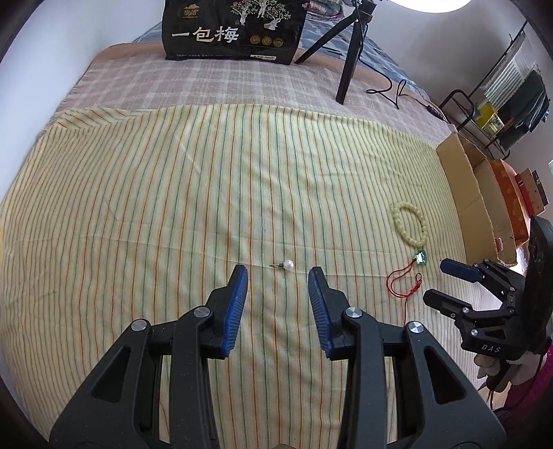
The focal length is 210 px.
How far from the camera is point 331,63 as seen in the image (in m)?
0.368

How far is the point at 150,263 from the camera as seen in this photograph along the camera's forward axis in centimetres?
13.8

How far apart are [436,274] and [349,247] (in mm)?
137

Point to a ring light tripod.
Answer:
[349,62]

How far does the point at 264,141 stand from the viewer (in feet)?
0.698

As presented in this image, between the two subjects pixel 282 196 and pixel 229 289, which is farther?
pixel 282 196

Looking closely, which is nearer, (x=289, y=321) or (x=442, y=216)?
(x=289, y=321)

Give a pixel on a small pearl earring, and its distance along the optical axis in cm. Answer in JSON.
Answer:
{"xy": [287, 265], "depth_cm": 16.3}

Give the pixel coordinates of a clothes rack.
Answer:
[500, 100]

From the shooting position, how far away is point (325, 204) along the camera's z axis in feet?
0.659

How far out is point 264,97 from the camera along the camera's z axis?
0.248 meters

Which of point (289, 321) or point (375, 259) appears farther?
point (375, 259)

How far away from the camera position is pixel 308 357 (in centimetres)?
14.1

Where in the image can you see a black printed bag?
(235, 31)

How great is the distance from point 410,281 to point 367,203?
0.099 meters

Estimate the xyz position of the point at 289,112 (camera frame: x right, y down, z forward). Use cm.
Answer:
(1.5, -13.2, 24.3)

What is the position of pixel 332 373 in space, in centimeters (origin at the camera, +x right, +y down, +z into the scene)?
(4.6, 12.9, 13.8)

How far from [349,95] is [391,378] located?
16.47 inches

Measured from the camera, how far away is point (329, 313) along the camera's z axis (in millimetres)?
79

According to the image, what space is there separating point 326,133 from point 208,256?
0.199 meters

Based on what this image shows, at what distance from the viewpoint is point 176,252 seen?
14.8 cm
